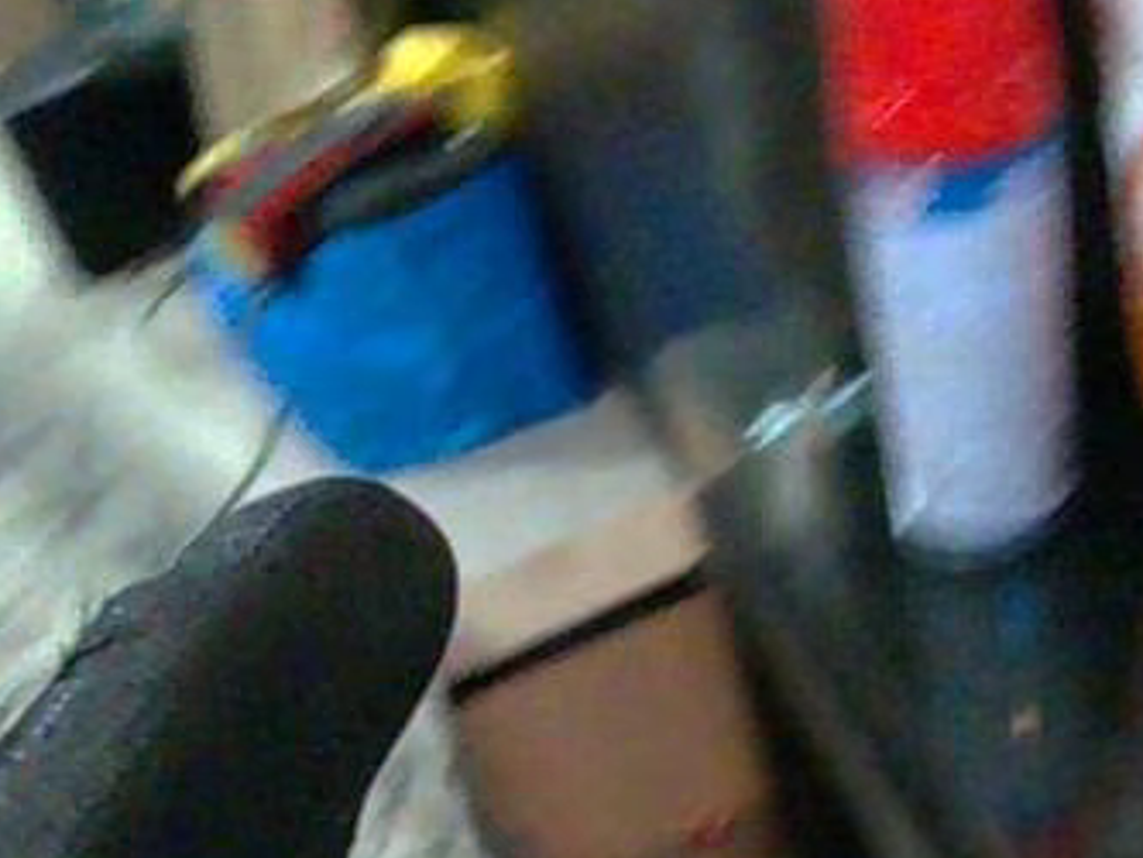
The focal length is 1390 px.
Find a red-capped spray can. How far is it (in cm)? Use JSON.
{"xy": [945, 42], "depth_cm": 36.7}
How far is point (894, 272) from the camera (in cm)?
40.8
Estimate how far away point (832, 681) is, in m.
0.478
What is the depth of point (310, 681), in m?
0.082
